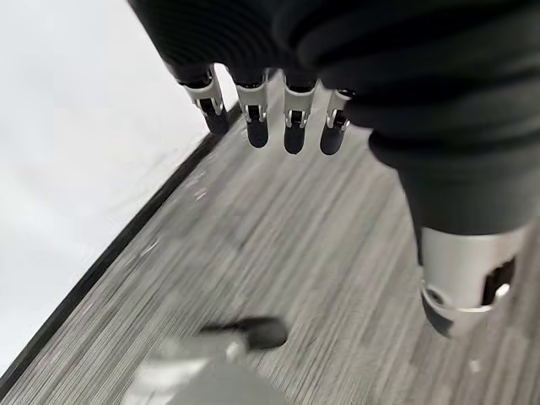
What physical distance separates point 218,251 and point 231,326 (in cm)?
16.4

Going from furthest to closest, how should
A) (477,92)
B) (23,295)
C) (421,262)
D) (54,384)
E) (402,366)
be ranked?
(402,366) > (54,384) > (23,295) > (421,262) > (477,92)

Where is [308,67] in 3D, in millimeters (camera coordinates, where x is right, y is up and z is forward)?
(8, 37, 65)

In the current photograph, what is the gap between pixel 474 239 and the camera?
2.94 inches

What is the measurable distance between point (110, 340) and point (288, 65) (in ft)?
2.06

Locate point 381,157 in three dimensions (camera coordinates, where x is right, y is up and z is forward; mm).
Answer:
(30, 17, 76)

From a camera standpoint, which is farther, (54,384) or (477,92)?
(54,384)

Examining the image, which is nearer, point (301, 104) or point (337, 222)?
point (301, 104)

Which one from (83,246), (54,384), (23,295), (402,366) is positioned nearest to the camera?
(23,295)

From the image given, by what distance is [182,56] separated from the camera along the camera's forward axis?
0.262 ft

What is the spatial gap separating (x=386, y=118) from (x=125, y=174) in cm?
45.6

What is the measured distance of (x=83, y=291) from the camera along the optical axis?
0.53 m

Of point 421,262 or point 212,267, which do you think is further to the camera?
point 212,267

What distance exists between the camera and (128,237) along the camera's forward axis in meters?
0.56

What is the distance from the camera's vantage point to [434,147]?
2.52 inches

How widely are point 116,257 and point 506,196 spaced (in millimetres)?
640

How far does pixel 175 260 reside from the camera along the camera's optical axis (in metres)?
0.58

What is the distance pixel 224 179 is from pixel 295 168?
0.610 ft

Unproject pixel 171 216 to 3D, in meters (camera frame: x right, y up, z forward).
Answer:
(-0.239, 0.003, 0.605)

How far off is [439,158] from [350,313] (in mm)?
607

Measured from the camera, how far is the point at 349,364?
0.58 metres

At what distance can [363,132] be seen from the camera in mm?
756

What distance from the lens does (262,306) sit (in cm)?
58.2
